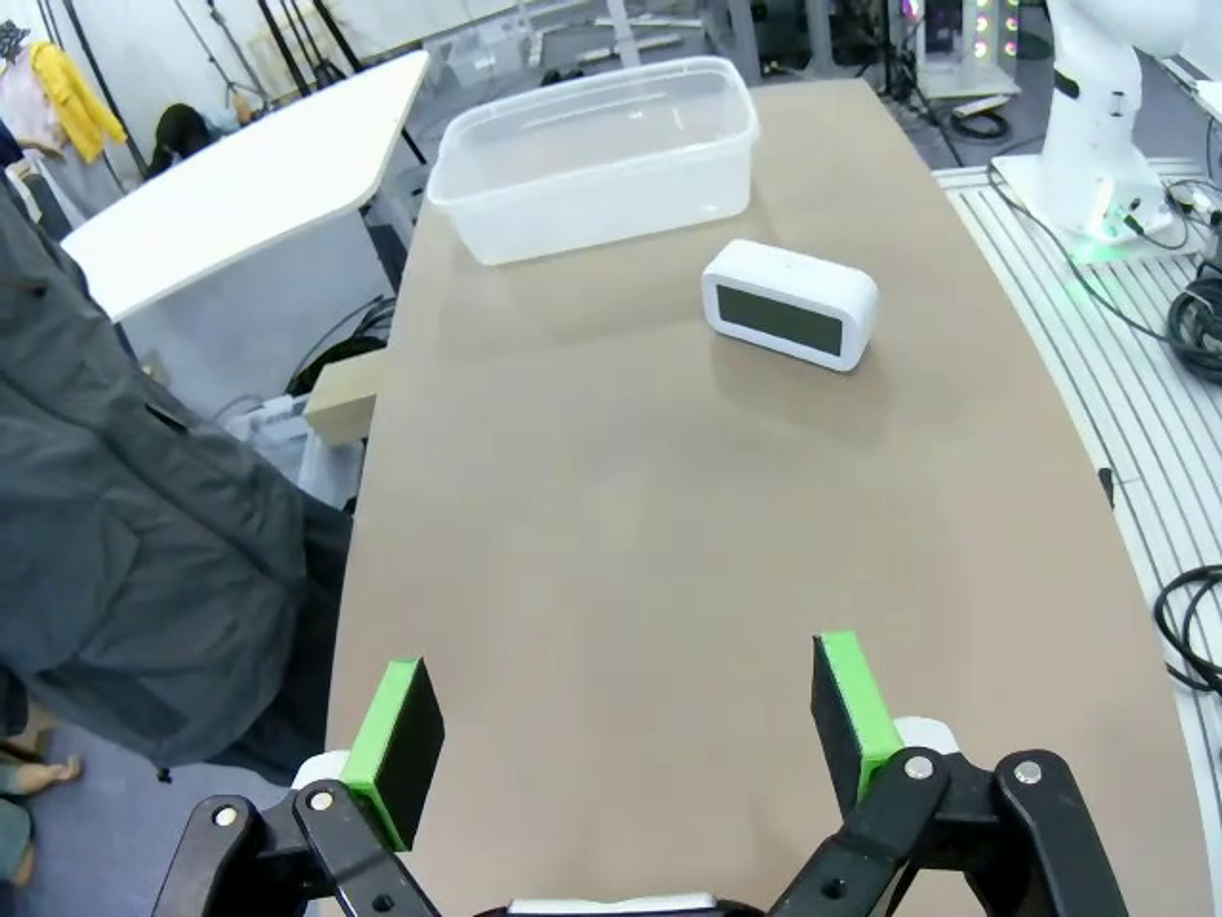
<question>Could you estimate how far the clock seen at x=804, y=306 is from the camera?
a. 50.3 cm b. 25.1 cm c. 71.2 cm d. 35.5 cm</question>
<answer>a</answer>
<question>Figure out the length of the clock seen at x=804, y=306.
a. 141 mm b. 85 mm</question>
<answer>a</answer>
